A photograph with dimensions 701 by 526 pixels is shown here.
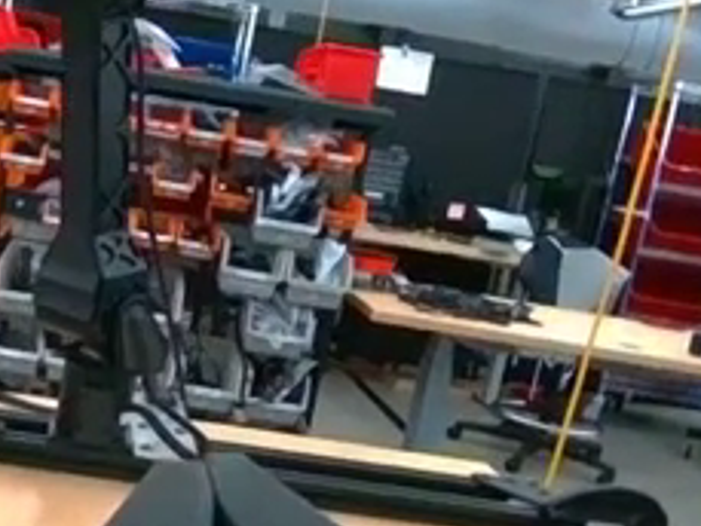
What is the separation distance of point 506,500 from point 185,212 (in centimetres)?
158.3

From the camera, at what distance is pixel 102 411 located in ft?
2.337

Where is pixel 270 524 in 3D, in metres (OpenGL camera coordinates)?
(-0.007, -0.022, -0.084)

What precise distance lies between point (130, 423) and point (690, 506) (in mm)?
3344

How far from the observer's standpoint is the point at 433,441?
2.949 m

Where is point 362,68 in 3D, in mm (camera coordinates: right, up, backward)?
(13, 454, -2436)

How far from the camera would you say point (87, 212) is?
67.6cm

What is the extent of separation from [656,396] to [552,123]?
122.0 cm

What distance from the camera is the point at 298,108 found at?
7.407 ft

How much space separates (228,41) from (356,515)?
323.2 centimetres

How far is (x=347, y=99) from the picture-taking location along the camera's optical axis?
2338 mm

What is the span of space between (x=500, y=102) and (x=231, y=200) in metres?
2.561

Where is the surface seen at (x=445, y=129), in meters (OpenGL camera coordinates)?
(0.367, 0.561, -4.496)

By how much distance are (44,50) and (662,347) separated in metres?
1.681

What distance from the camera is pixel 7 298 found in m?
2.200

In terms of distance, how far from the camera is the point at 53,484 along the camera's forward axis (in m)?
0.662

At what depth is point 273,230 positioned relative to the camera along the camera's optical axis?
222.8 cm

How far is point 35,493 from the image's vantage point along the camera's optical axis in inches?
25.05
